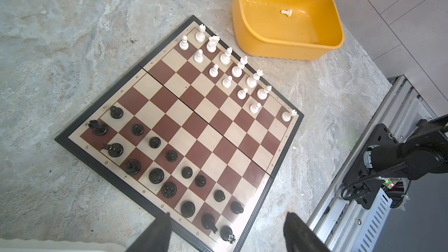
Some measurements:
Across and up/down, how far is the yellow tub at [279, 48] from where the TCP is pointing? 106 mm to the right and 51 mm up, then it's aligned.
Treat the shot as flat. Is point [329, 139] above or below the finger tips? Point [329, 139] appears above the finger tips in the shot.
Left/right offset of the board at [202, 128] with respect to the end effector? I'd say 39 mm to the left.
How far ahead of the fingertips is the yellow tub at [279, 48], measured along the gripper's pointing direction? The yellow tub at [279, 48]: 306 mm.
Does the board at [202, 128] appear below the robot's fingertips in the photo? No.
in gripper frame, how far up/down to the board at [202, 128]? The up/down move of the end effector in its own frame that lines it up with the board at [202, 128] is 53 mm down.
